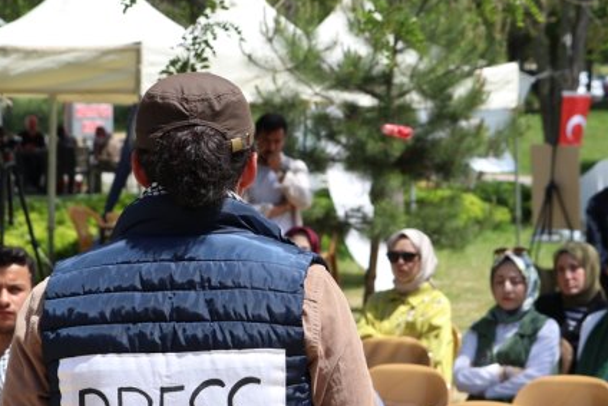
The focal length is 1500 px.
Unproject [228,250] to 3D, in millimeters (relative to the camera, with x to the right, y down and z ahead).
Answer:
(-122, 77, 2439)

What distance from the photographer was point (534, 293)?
6775 millimetres

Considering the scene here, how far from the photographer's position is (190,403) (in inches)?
94.7

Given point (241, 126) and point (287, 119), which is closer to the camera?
point (241, 126)

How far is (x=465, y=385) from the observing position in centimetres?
661

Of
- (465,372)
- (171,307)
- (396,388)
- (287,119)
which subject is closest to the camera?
(171,307)

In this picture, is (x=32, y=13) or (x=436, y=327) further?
(x=32, y=13)

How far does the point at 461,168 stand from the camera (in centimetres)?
1257

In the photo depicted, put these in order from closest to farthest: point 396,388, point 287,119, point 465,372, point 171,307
point 171,307 → point 396,388 → point 465,372 → point 287,119

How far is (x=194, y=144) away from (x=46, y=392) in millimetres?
487

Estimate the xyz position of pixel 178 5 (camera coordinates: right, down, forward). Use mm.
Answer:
(-1644, -2591, 19800)

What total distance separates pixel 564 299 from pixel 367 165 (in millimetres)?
5053

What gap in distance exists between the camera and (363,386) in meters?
2.47

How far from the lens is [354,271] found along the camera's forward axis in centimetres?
1810

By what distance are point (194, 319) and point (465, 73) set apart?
10063 mm

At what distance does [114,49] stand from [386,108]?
2.58m

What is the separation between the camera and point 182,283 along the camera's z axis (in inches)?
95.1

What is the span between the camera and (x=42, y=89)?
11564mm

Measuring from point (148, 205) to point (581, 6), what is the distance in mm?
23236

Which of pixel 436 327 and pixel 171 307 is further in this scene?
pixel 436 327

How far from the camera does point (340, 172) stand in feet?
40.7

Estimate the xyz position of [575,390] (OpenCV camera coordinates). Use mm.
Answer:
(1054, 728, 5793)

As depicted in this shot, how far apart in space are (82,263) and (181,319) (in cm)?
21
